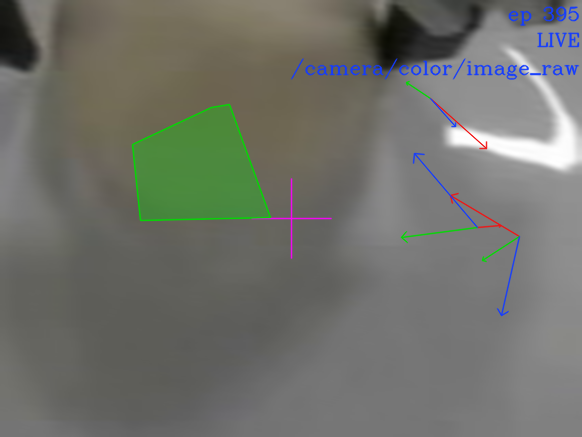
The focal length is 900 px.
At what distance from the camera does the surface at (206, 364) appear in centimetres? Around 23.0 cm
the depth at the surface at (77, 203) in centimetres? Around 23.5 cm
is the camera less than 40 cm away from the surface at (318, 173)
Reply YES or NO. YES
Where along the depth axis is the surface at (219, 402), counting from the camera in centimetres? Around 22.8 cm
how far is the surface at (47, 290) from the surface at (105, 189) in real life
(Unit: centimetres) Around 3.1 cm
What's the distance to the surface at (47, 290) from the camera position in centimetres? Around 23.3 cm
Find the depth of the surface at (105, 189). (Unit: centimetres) Around 23.3 cm
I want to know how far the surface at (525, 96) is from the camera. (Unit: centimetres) Around 23.7 cm
